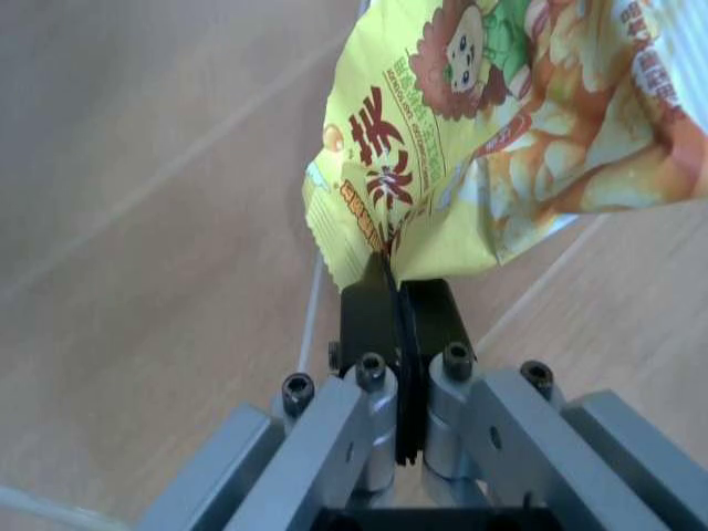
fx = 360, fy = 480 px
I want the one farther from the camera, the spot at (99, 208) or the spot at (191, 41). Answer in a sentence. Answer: Of the two, the spot at (99, 208) and the spot at (191, 41), the farther is the spot at (191, 41).
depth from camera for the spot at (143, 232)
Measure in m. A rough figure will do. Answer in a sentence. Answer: Along the camera's viewing axis, the spot at (143, 232) is 0.19 metres out.
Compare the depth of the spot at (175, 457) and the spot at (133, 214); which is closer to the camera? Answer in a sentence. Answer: Looking at the spot at (175, 457) and the spot at (133, 214), the camera sits closer to the spot at (175, 457).
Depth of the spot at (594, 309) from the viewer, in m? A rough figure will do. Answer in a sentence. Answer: Along the camera's viewing axis, the spot at (594, 309) is 0.15 metres out.
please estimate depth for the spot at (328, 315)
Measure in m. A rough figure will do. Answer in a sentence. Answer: The distance from the camera to the spot at (328, 315) comes out to 0.16 metres.
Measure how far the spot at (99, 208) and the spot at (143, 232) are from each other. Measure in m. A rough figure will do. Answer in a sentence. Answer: A straight line from the spot at (99, 208) to the spot at (143, 232) would be 0.03 metres long.
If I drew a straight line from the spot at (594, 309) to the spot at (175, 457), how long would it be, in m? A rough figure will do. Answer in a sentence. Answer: The Euclidean distance from the spot at (594, 309) to the spot at (175, 457) measures 0.19 metres.
